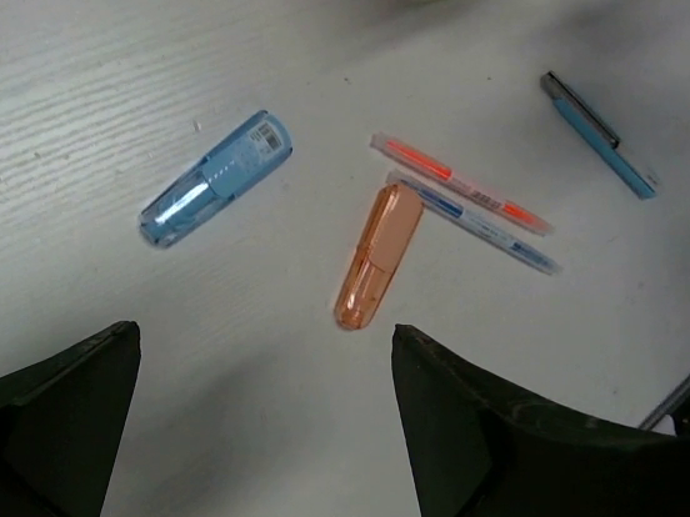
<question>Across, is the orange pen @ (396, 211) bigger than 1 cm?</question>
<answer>yes</answer>
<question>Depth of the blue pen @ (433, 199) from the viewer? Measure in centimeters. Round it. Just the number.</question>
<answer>29</answer>
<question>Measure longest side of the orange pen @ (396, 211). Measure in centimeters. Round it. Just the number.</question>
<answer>9</answer>
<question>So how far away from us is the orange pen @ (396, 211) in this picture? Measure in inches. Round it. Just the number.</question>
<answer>11</answer>
